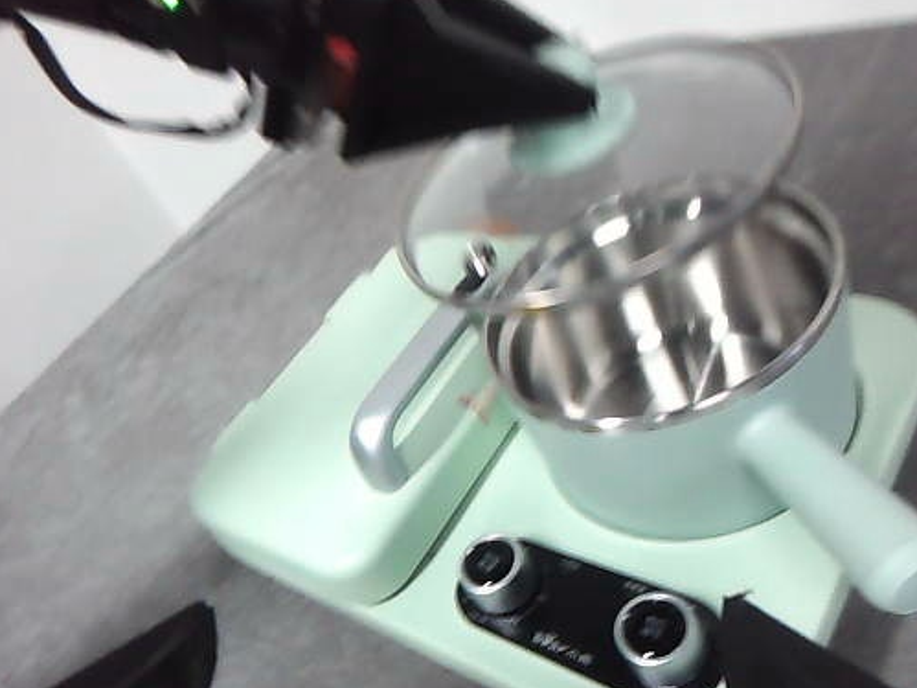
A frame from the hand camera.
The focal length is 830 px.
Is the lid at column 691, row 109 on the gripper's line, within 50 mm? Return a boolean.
False
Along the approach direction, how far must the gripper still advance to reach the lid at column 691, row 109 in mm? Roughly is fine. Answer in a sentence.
The approach depth from the fingertips to the lid at column 691, row 109 is about 251 mm.
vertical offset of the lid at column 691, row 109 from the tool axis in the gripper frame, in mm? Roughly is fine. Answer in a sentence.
The gripper's vertical error to the lid at column 691, row 109, expressed in its own frame, is 70 mm up.
